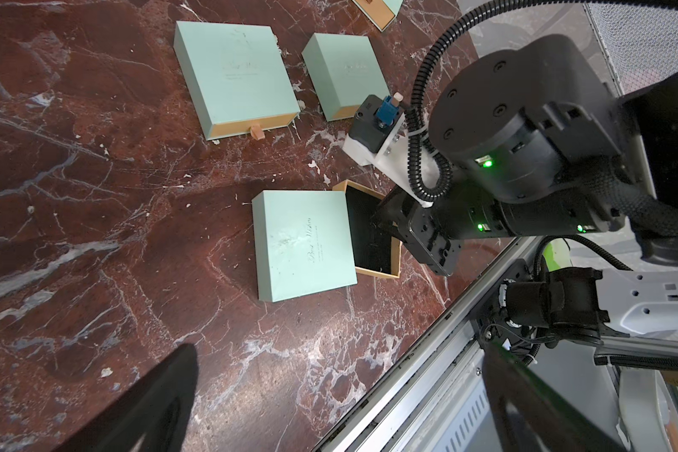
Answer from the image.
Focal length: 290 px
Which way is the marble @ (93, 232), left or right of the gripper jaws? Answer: left
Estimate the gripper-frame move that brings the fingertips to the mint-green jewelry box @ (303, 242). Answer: left: 3.4 centimetres, down: 7.0 centimetres, forward: 16.0 centimetres
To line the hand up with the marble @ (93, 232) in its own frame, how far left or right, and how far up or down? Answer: left: 18.6 centimetres, down: 3.1 centimetres
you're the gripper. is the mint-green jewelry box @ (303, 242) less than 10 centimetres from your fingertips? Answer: no
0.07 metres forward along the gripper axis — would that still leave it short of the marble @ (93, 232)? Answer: yes
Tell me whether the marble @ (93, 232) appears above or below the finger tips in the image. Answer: above
